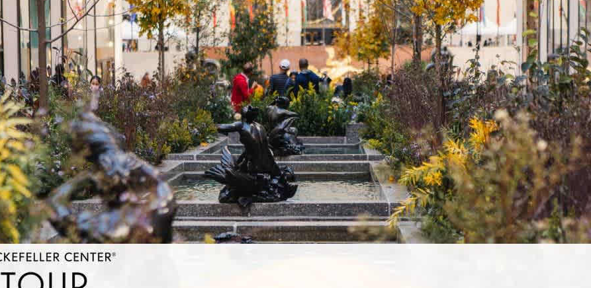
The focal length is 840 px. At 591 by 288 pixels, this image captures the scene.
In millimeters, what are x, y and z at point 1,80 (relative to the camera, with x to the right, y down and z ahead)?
(-3897, -847, 11213)

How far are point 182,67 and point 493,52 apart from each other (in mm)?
22866

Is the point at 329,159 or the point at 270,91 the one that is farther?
the point at 270,91

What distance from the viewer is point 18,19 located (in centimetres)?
1798

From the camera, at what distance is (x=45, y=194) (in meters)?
8.26

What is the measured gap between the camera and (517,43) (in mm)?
29519

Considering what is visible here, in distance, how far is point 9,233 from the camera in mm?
3781

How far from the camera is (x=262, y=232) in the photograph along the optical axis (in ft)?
24.7

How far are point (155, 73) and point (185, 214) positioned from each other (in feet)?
23.8

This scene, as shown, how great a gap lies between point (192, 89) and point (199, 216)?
8.39 meters

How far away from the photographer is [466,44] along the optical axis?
144 feet

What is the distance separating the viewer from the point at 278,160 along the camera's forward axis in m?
11.9

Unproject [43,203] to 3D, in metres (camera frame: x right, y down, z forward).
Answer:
(-1.19, 0.28, 3.99)

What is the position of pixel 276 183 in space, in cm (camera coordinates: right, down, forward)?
(-18, 40, 833)

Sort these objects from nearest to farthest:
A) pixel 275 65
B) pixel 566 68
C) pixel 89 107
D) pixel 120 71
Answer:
pixel 89 107
pixel 566 68
pixel 120 71
pixel 275 65

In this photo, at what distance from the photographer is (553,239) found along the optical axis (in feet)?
14.9

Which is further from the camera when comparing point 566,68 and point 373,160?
point 373,160

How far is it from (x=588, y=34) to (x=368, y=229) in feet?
8.46

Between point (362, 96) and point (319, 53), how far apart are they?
22.5m

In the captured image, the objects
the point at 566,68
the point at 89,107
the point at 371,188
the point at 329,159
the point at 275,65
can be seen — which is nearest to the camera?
the point at 89,107

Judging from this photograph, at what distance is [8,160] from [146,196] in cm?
209

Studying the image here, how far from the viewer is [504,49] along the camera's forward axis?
38.5 metres

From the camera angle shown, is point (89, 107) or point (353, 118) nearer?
point (89, 107)
